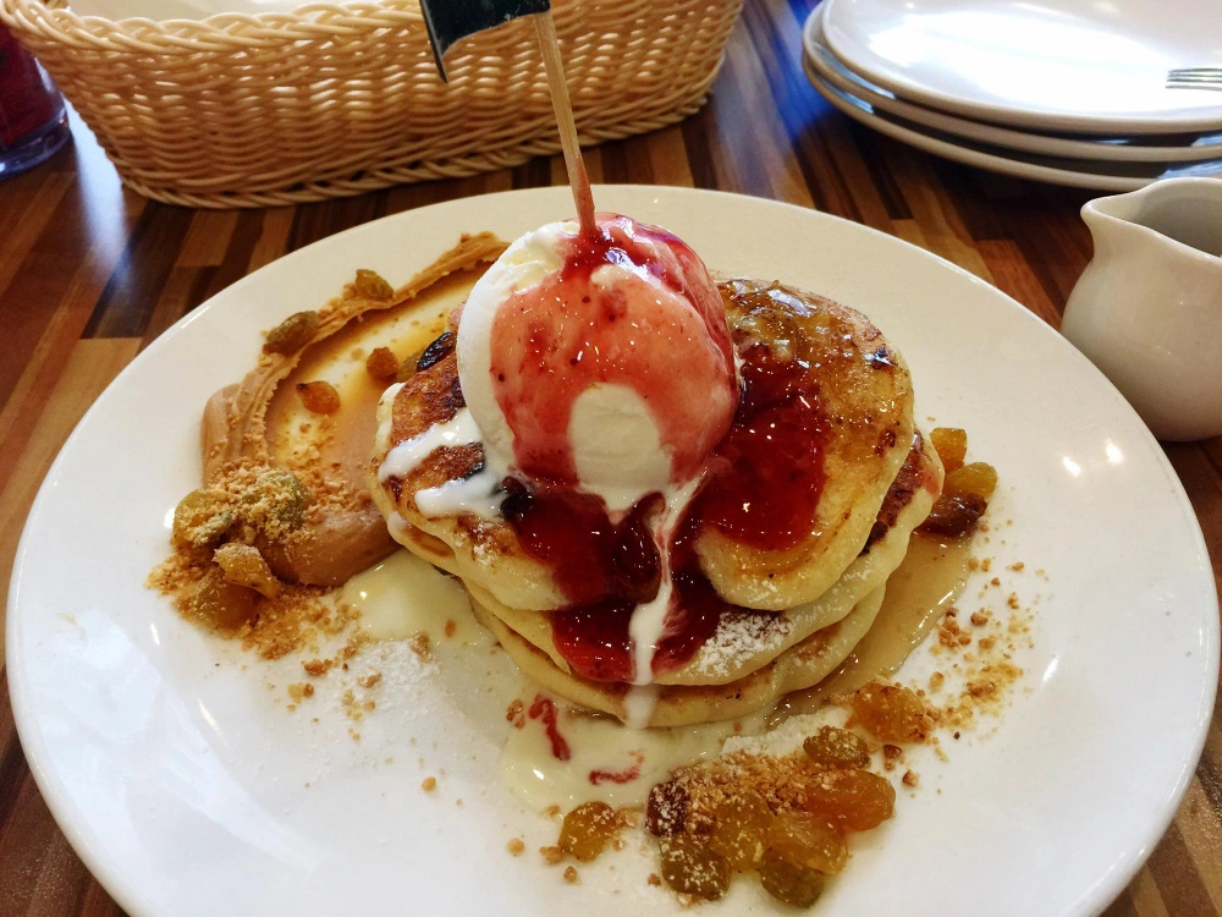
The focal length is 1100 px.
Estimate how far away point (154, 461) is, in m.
0.258
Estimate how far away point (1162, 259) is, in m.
0.254
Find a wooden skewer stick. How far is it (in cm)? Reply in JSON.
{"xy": [565, 120], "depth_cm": 20.8}
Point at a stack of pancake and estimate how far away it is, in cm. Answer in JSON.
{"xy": [753, 582], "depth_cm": 21.2}
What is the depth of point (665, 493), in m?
0.220
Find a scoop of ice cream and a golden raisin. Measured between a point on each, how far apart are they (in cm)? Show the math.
Scoop of ice cream: pixel (599, 358), depth ≈ 20.5 cm
Golden raisin: pixel (851, 799), depth ≈ 20.2 cm
Difference across the image ≈ 9.3 cm
Depth difference = 20.5 − 20.2 = 0.3 cm
Total distance = √(difference across the image² + depth difference²) = √(9.3² + 0.3²) = 9.3 cm
